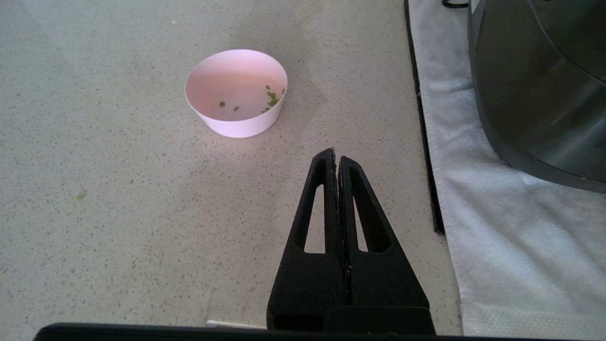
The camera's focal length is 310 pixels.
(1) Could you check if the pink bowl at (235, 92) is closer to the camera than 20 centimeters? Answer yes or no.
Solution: No
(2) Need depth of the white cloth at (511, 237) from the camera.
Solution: Around 30.4 centimeters
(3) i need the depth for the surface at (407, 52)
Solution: Around 44.5 centimeters
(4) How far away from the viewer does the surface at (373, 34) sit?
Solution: Around 46.6 centimeters
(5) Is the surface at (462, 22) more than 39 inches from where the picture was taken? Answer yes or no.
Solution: No
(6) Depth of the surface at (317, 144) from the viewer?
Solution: Around 36.7 centimeters
